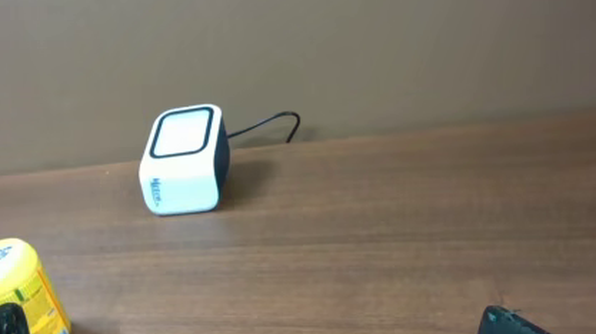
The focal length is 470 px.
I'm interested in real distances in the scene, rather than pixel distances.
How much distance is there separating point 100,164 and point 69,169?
0.164ft

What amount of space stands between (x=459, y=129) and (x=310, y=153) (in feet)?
0.617

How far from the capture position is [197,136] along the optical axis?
20.95 inches

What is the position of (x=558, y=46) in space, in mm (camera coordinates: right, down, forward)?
(304, -143, 571)

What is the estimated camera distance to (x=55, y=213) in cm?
58.1

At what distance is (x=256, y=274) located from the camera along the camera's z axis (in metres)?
0.409

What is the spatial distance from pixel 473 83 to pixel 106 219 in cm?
48.6

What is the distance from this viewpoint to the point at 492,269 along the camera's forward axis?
0.372 meters

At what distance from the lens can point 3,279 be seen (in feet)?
1.022

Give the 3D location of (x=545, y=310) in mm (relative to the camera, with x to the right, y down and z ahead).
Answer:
(165, 97, 330)

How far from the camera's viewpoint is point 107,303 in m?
0.404

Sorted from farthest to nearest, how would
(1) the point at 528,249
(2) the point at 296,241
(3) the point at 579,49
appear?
(3) the point at 579,49 → (2) the point at 296,241 → (1) the point at 528,249

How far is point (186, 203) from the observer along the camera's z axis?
51.6 centimetres

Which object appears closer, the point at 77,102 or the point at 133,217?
the point at 133,217

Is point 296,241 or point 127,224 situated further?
point 127,224

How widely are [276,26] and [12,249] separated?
0.405 meters

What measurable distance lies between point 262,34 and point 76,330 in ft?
1.343

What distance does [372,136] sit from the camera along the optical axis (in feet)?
2.072

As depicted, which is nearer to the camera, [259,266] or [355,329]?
[355,329]

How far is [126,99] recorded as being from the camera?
66.7cm

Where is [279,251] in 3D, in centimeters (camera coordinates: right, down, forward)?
(-1.8, 7.9, 43.4)

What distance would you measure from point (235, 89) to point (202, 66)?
0.055 meters

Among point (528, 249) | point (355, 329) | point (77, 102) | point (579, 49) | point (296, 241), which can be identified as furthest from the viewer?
point (77, 102)
